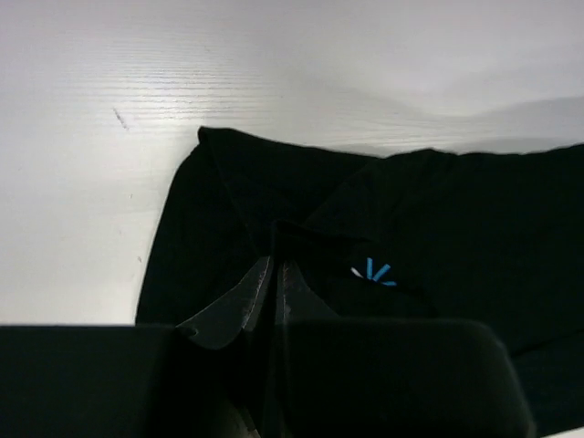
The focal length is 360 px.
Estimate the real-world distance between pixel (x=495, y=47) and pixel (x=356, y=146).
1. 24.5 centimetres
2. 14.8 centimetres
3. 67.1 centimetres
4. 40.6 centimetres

2

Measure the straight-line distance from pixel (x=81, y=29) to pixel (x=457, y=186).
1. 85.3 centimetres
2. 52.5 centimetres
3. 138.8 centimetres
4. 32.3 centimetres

4

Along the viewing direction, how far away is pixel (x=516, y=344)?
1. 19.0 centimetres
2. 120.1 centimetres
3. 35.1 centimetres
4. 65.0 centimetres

3

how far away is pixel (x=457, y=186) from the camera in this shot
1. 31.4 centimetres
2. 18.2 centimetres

1

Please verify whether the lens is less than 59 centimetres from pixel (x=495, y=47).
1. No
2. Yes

2

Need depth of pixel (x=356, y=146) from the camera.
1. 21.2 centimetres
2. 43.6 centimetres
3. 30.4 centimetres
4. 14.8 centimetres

3

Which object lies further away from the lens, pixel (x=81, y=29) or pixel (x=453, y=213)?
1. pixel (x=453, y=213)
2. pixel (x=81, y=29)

1

